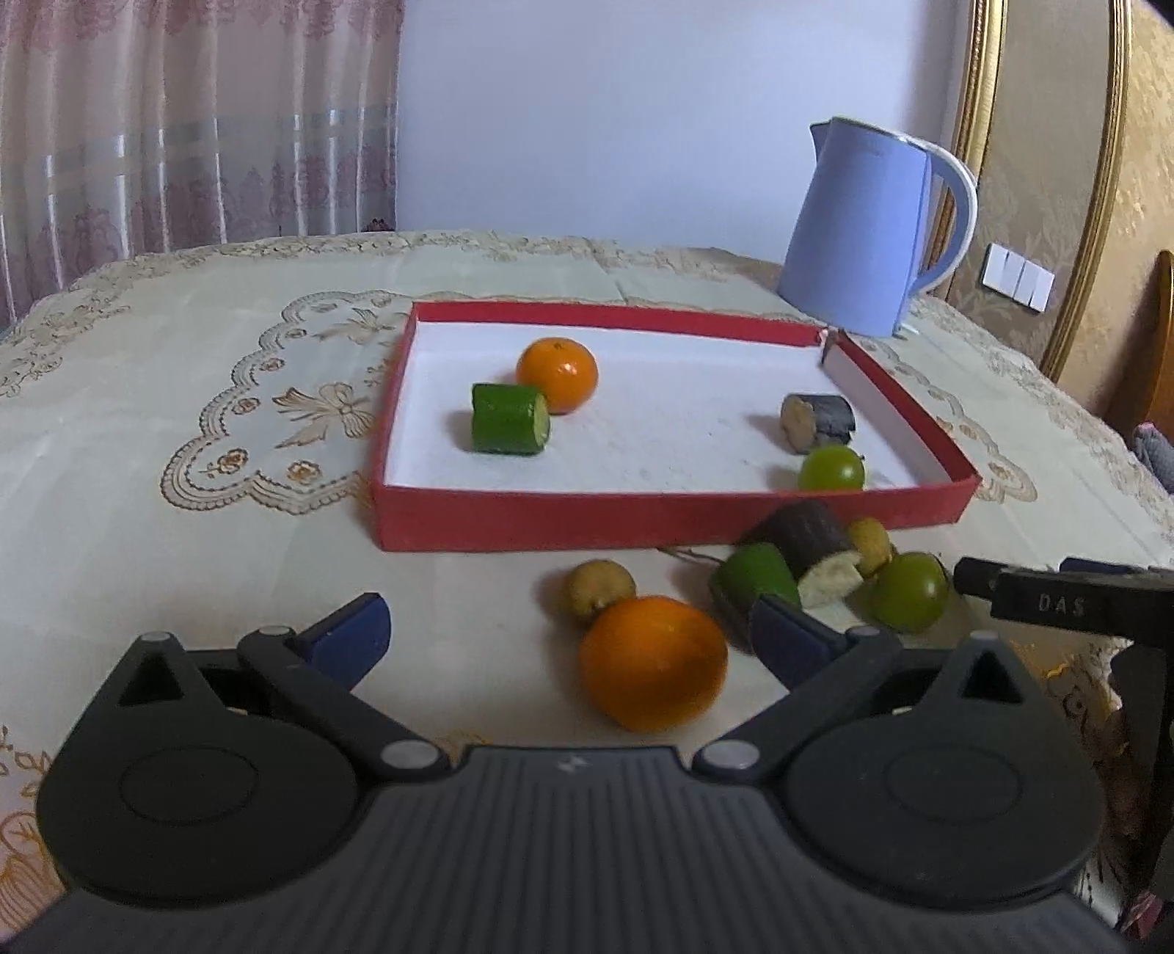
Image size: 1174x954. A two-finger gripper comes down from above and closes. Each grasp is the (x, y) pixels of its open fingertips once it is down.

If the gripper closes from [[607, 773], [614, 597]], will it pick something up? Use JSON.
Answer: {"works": true}

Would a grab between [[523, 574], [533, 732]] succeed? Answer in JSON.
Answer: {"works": false, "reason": "misses"}

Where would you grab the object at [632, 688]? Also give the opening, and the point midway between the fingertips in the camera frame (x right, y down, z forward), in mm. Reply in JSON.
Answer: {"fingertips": [[550, 638], [743, 717]], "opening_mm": 69, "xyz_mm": [24, 69, 167]}

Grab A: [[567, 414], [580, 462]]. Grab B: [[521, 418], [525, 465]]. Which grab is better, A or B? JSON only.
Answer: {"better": "B", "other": "misses"}

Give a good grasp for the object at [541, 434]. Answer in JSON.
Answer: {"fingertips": [[454, 423], [554, 462]]}

